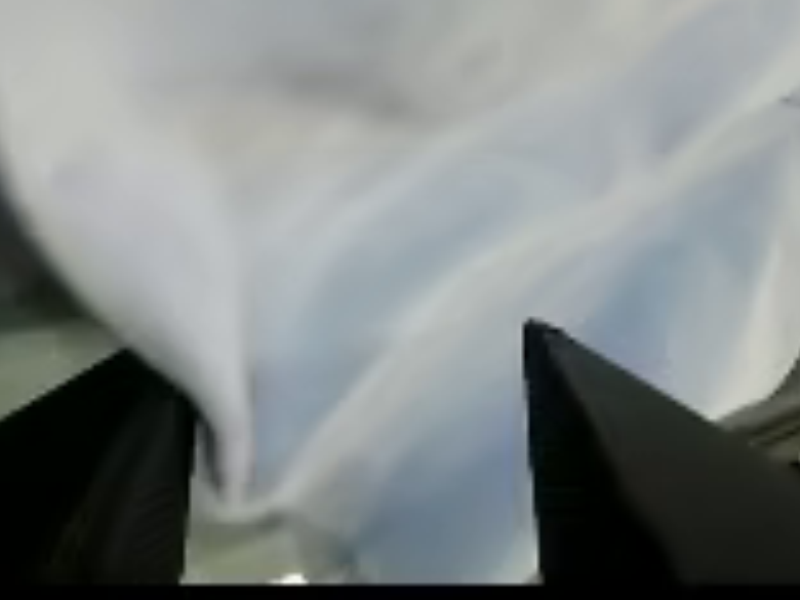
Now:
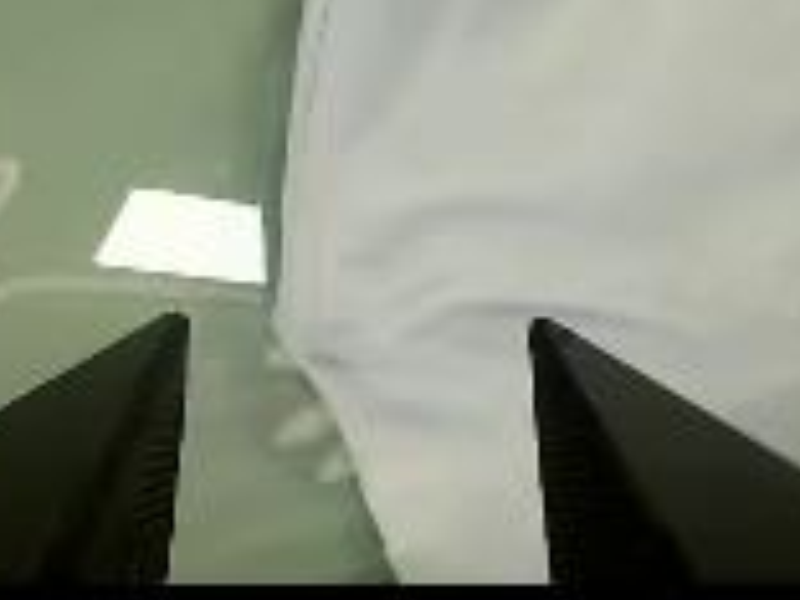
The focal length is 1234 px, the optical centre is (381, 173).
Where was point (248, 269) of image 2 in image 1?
out of view
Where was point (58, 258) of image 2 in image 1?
out of view
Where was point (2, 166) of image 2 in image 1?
out of view
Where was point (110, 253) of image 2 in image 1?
out of view
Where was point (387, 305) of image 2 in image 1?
out of view
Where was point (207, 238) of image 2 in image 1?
out of view
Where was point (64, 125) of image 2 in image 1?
out of view
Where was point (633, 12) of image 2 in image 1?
out of view
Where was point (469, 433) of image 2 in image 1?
[113, 127]
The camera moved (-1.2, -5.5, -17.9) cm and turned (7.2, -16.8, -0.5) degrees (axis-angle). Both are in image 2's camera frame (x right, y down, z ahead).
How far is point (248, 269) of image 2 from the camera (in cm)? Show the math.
Same point in image 1: out of view, so can't triangulate
Depth: about 25.5 cm
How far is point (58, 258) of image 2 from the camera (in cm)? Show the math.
Same point in image 1: out of view, so can't triangulate
Depth: about 23.3 cm
